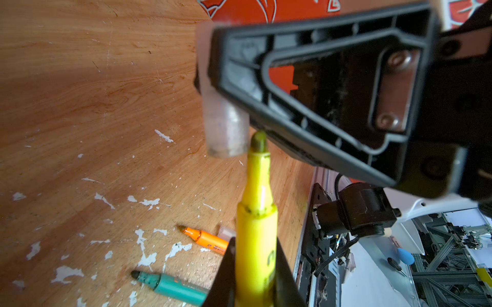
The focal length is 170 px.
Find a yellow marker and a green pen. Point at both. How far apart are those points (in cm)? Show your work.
Yellow marker: pixel (257, 208), depth: about 5.8 cm
Green pen: pixel (168, 286), depth: about 17.1 cm
Gap in the image plane: about 13.8 cm
Depth gap = 17.1 - 5.8 = 11.3 cm
Total distance = sqrt(gap in the image plane^2 + depth gap^2) = sqrt(13.8^2 + 11.3^2) = 17.8 cm
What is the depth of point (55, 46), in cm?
21.3
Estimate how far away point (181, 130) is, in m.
0.276
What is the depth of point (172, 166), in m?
0.241
